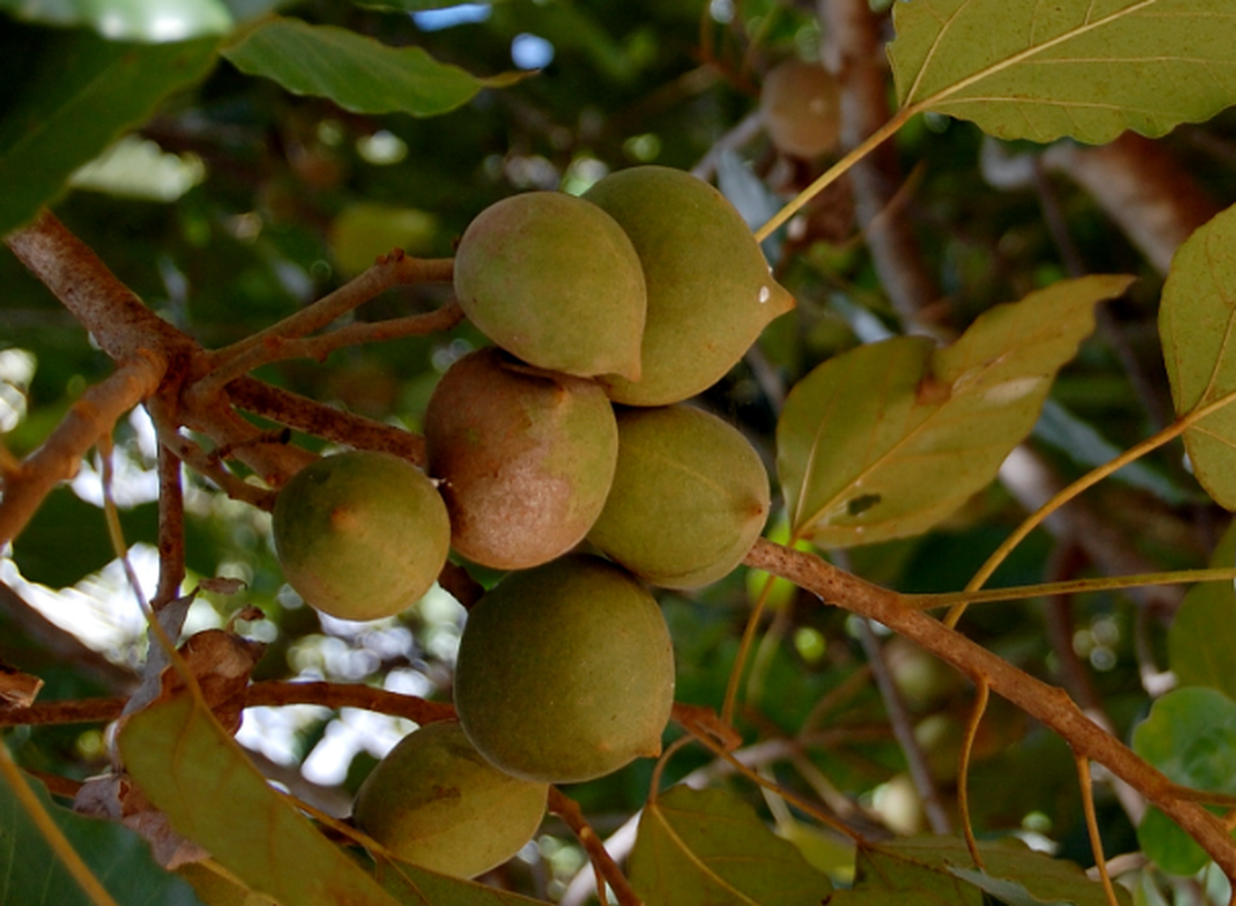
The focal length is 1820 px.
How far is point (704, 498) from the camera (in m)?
0.397
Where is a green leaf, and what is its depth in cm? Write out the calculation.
Position in the image: (924, 419)
Endpoints: (790, 509), (1128, 280)
Span in the image = √((1128 - 790)² + (509 - 280)²) = 408 px
Real span ≈ 11.0 cm
Distance = focal length · real span / span in the image = 1820 · 11.0 / 408 = 49.1 cm
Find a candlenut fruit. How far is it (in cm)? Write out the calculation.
Position in the image: (565, 672)
Endpoints: (506, 770), (625, 572)
Span in the image = √((625 - 506)² + (770 - 572)²) = 231 px
Real span ≈ 5.0 cm
Distance = focal length · real span / span in the image = 1820 · 5.0 / 231 = 39.4 cm
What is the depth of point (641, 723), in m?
0.398
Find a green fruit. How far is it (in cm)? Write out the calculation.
Position in the image: (688, 282)
Endpoints: (670, 170), (706, 388)
Span in the image = √((706 - 670)² + (388 - 170)²) = 221 px
Real span ≈ 4.8 cm
Distance = focal length · real span / span in the image = 1820 · 4.8 / 221 = 39.5 cm
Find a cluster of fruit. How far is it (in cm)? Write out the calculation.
Position in the image: (549, 492)
Endpoints: (427, 866), (659, 168)
Span in the image = √((659 - 427)² + (866 - 168)²) = 736 px
Real span ≈ 15.9 cm
Distance = focal length · real span / span in the image = 1820 · 15.9 / 736 = 39.3 cm
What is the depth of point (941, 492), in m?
0.494
